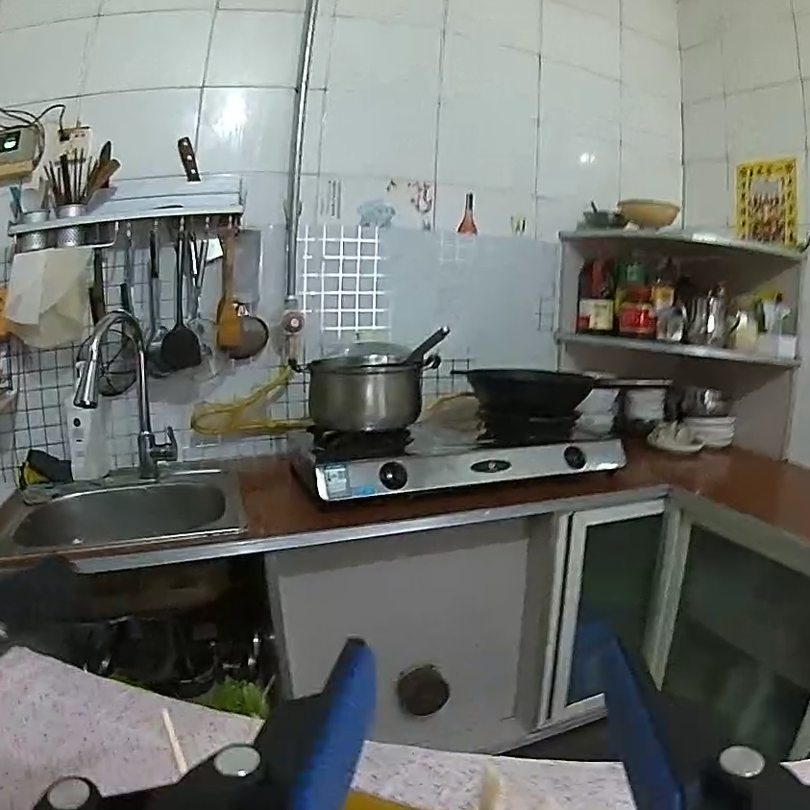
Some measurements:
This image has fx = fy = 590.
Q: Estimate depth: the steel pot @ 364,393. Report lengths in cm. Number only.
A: 116.8
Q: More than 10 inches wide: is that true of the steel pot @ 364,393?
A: No
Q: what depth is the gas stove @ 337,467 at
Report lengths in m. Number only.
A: 1.070
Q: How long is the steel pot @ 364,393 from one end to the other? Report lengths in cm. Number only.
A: 23.6
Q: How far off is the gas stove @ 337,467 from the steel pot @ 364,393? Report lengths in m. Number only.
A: 0.185
